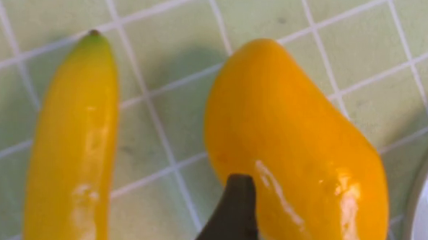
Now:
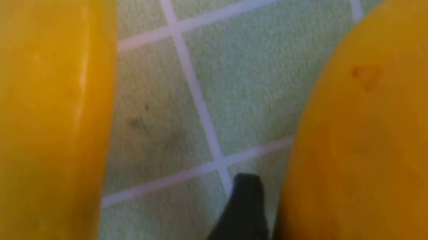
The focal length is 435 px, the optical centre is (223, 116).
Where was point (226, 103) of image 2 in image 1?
[175, 134]
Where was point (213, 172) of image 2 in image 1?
[170, 174]
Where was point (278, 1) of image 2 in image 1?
[197, 78]
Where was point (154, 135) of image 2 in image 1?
[135, 156]
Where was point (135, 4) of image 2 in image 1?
[120, 85]
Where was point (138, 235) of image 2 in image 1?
[129, 216]
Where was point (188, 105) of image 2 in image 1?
[153, 137]
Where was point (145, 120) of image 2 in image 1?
[129, 148]
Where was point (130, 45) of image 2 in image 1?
[119, 107]
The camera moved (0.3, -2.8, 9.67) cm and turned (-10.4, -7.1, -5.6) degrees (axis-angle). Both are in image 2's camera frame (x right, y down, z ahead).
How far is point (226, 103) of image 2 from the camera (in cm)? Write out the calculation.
Same point in image 1: (175, 134)
Lens distortion: small
Corrected for the turn = (175, 134) rotated by (10.4, 7.1, 5.6) degrees = (231, 53)
Parallax in y = 53 − 103 = -50 px
Pixels from centre = 53 − 116 = -63 px
Depth = (focal length × move down − pixels from centre × move ahead) ÷ parallax = (435 × (-2.8) − (-63) × 9.67) ÷ (-50) = (-1218 − (-609.21)) ÷ (-50) = -608.79 ÷ (-50) = 12.2 cm
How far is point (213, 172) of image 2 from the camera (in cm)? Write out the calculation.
Same point in image 1: (170, 174)
Lens distortion: small
Corrected for the turn = (170, 174) rotated by (10.4, 7.1, 5.6) degrees = (223, 92)
Parallax in y = 92 − 172 = -80 px
Pixels from centre = 92 − 116 = -24 px
Depth = (focal length × move down − pixels from centre × move ahead) ÷ parallax = (435 × (-2.8) − (-24) × 9.67) ÷ (-80) = (-1218 − (-232.08)) ÷ (-80) = -985.92 ÷ (-80) = 12.3 cm
